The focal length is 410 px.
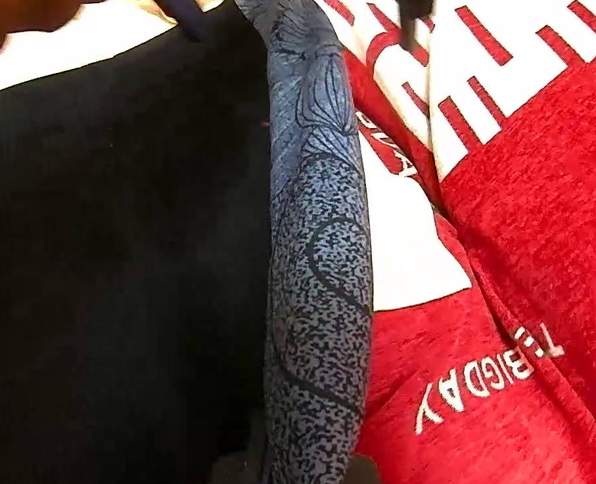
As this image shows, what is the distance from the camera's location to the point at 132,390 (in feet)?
0.40

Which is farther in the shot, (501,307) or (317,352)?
(501,307)

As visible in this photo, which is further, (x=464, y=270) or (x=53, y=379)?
(x=464, y=270)

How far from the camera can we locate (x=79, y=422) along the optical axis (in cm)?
10.6

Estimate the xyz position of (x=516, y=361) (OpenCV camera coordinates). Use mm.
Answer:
(181, 91, 287)

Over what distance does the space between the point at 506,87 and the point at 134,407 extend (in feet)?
1.22

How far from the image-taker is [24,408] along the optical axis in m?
0.10

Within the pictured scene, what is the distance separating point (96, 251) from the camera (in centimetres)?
14.0

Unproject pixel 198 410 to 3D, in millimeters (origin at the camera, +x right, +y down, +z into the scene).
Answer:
(-34, 56, 126)

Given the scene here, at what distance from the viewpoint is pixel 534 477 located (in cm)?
20.3

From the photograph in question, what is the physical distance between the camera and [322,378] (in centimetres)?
8.2

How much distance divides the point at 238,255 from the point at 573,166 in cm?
29.2

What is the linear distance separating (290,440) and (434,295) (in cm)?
23.1

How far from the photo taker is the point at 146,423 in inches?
4.59

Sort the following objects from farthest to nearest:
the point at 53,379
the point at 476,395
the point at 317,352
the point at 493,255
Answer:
the point at 493,255
the point at 476,395
the point at 53,379
the point at 317,352

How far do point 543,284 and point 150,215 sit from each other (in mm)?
292

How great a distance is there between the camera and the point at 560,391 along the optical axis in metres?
0.27

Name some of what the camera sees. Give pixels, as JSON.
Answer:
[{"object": "blue-grey patterned band", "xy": [319, 281]}]
